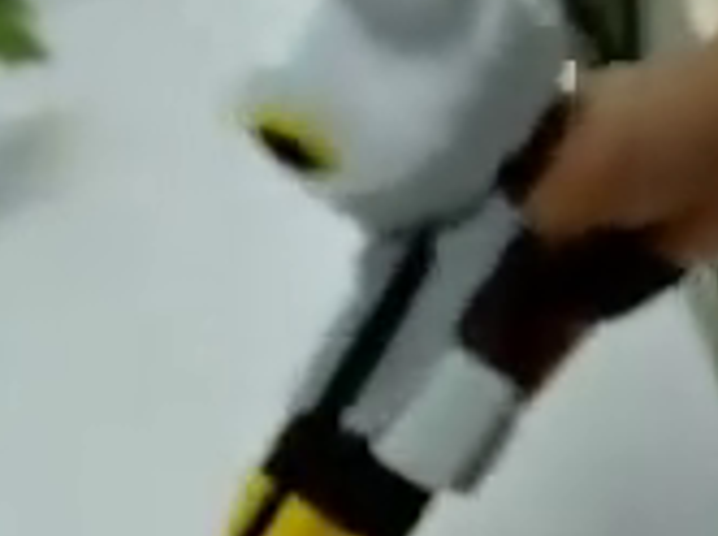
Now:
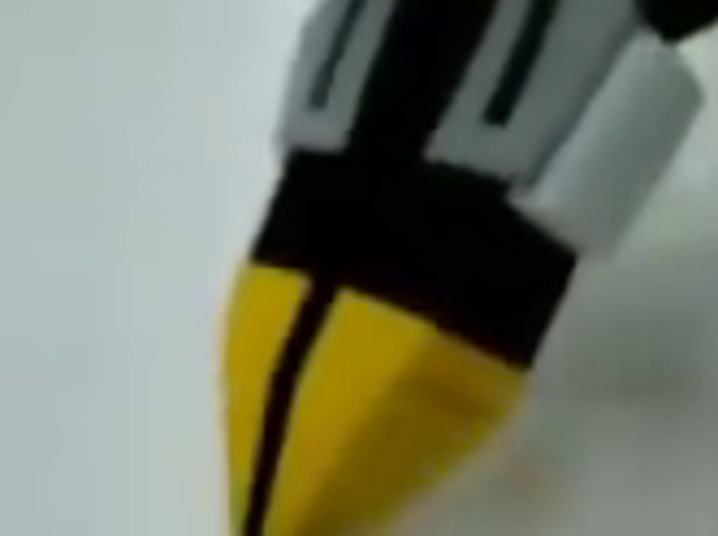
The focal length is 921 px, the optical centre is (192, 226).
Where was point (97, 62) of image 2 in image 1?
[214, 411]
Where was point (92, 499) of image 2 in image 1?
out of view
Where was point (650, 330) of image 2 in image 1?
out of view
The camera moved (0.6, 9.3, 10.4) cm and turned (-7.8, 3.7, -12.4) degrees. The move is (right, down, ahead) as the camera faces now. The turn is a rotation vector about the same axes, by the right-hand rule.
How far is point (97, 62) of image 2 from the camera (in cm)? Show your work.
In image 1: (214, 411)
Lens distortion: small
Without the rotation = (214, 411) rotated by (7.8, -3.7, 12.4) degrees = (129, 278)
Disparity in y = 278 - 62 = 216 px
Pixels from centre = 278 - 226 = 52 px
Depth = (focal length * move down - pixels from centre * move ahead) / disparity = (921 * 9.3 - 52 * 10.4) / 216 = (8565.3 - 540.8) / 216 = 8024.5 / 216 = 37.2 cm
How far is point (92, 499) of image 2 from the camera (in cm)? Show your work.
In image 1: out of view, so can't triangulate
Depth: about 17.6 cm
